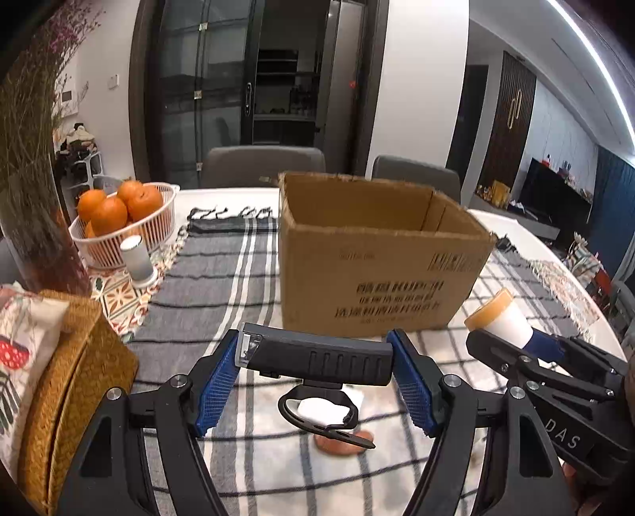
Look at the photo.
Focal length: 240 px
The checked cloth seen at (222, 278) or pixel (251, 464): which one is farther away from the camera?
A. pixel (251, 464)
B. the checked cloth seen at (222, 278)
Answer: B
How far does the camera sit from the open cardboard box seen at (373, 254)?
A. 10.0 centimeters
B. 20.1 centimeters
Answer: B
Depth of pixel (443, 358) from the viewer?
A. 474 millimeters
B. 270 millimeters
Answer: B
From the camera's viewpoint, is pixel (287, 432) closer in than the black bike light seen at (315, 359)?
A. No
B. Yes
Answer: A
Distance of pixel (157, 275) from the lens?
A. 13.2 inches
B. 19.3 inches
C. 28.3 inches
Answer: A
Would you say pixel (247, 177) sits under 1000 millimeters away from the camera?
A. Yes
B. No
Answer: A
